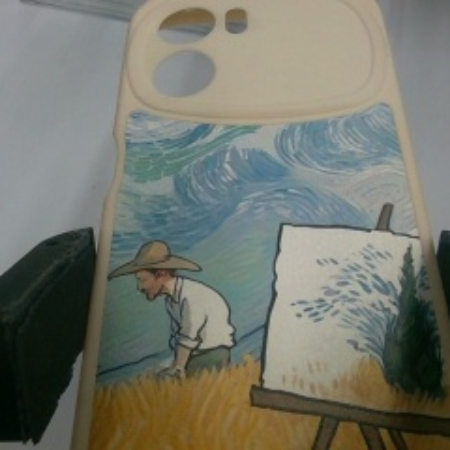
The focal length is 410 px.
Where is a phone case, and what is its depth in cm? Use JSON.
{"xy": [269, 344], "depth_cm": 7.7}
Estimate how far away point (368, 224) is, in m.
0.087
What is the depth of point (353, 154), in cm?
9.4
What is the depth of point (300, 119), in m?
0.099
